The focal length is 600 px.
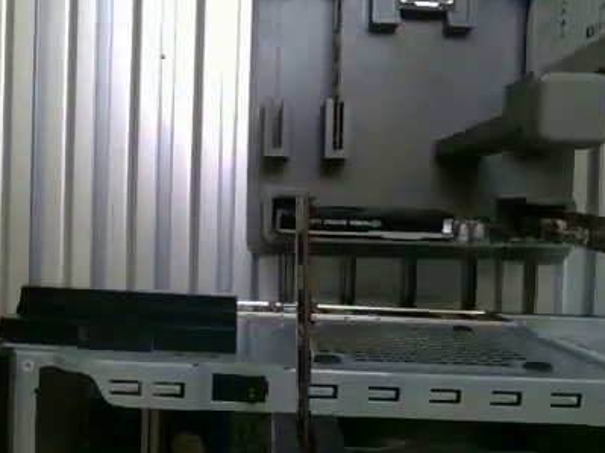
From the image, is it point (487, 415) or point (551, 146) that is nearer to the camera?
point (487, 415)

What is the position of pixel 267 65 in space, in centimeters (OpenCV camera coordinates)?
(-2.2, -9.8, 37.1)

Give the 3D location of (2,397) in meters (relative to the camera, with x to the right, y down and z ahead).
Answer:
(-0.106, 0.060, 0.201)

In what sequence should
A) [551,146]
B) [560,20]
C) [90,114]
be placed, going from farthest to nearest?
[90,114]
[560,20]
[551,146]

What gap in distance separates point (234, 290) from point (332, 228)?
10.2cm

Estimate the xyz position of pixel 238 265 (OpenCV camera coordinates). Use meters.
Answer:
(-0.041, 0.025, 0.377)

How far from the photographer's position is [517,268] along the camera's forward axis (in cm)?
39.8

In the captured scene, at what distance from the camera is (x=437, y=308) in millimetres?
392

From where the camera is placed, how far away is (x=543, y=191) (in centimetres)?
39.0

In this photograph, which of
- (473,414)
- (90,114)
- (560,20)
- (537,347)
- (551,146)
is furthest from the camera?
(90,114)

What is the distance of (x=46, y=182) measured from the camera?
36.6 centimetres

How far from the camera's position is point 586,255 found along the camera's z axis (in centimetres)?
40.2

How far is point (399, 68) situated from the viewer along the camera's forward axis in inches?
14.90

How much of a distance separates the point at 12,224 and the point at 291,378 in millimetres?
242

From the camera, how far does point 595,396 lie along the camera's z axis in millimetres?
219

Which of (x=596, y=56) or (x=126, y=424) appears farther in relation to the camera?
(x=126, y=424)

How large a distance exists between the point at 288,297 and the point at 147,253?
93 millimetres

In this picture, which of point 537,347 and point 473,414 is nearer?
point 473,414

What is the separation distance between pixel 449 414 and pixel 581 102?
13.4 cm

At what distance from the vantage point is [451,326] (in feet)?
1.068

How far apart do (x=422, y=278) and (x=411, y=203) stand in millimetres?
49

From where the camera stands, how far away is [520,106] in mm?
265

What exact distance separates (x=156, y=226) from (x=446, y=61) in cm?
20.8
